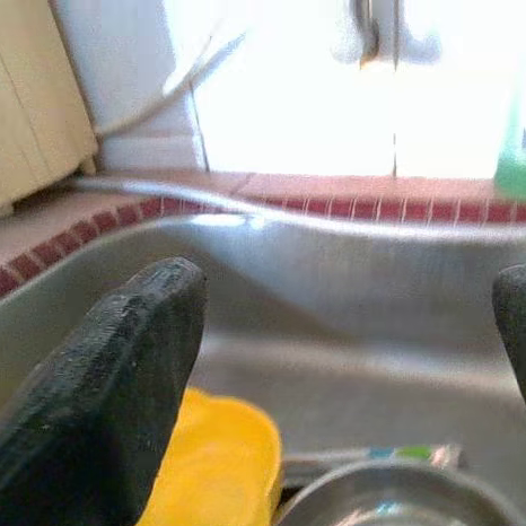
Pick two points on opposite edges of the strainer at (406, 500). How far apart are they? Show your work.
Physical size ≈ 12.9 cm
Endpoints: (290, 500), (502, 500)
Size in pixels = 502 − 290 = 212 px
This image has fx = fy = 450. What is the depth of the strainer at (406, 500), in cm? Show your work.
Depth = focal length × physical size ÷ size in pixels = 450 × 12.9 ÷ 212 = 27.4 cm
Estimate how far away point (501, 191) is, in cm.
35.0
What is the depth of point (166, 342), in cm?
7.6
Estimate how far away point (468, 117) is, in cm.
37.7
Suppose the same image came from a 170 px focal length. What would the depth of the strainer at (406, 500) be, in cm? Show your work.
Depth = focal length × physical size ÷ size in pixels = 170 × 12.9 ÷ 212 = 10.3 cm
